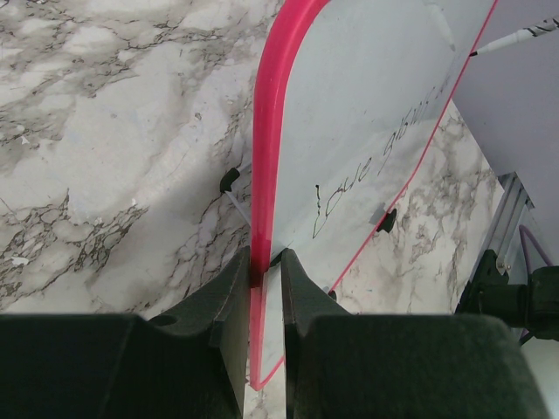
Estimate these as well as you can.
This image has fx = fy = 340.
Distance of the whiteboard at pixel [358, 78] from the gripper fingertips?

Approx. 8.0 centimeters.

